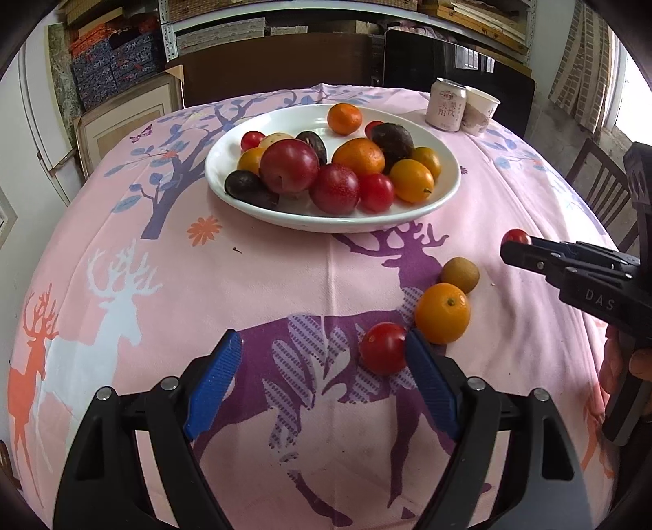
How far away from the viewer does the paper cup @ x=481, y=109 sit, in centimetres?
30.2 cm.

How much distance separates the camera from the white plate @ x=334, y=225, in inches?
6.1 in.

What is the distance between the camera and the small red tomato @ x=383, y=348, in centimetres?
12.3 cm.

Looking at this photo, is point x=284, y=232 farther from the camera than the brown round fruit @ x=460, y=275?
Yep.

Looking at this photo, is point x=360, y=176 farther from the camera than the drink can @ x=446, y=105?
Nope.

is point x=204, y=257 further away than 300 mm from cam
Nope.

